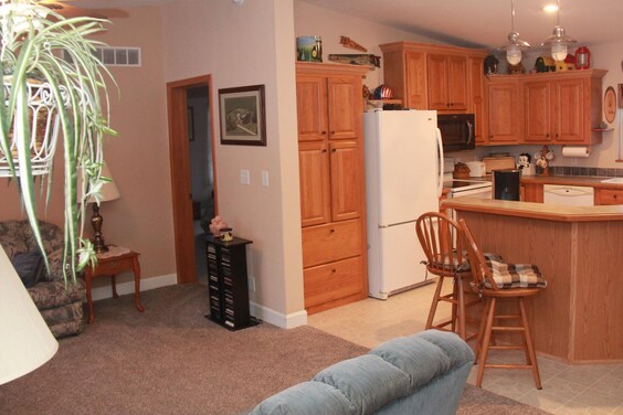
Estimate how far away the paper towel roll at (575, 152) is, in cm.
693.0
